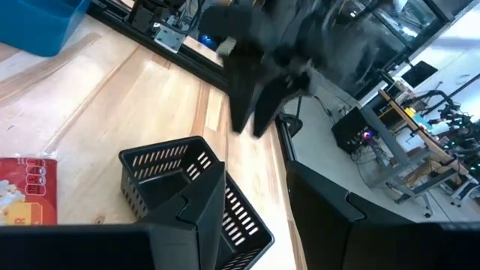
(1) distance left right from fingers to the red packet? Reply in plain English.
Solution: Maybe 191 mm left.
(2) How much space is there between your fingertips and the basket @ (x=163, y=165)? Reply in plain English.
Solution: 208 mm.
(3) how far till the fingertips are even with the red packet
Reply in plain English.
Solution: 84 mm.
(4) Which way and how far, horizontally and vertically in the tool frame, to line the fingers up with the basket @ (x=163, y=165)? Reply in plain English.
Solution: Go 101 mm left and 81 mm down.
